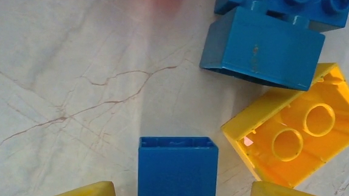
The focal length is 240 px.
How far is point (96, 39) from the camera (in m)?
0.097
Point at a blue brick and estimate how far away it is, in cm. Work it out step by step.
Position in the image: (177, 185)
Edge pixels: (137, 189), (215, 189)
Span in pixels = 215 - 137 = 78 px
Real span ≈ 3.1 cm
Depth = focal length × real span / span in pixels = 240 × 3.1 / 78 = 9.5 cm
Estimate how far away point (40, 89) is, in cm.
9.6
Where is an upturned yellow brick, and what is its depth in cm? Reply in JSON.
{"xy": [297, 131], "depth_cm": 9.5}
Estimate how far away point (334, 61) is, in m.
0.113
